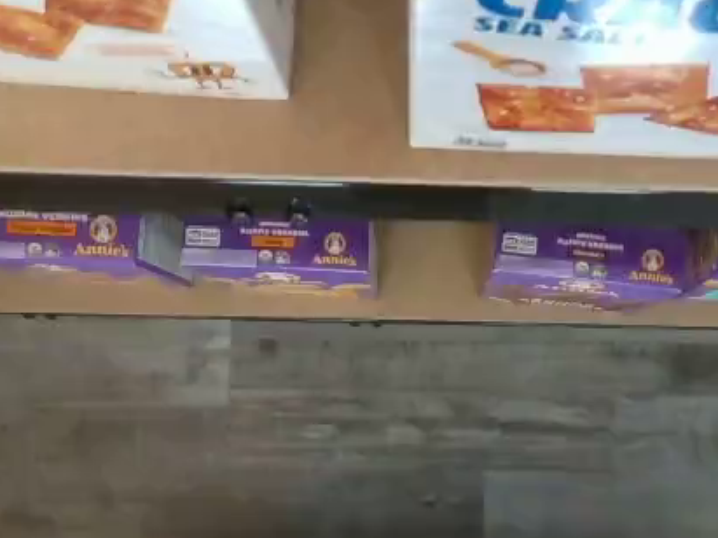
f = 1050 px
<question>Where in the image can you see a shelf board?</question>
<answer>x=348, y=144</answer>
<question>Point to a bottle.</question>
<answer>not in frame</answer>
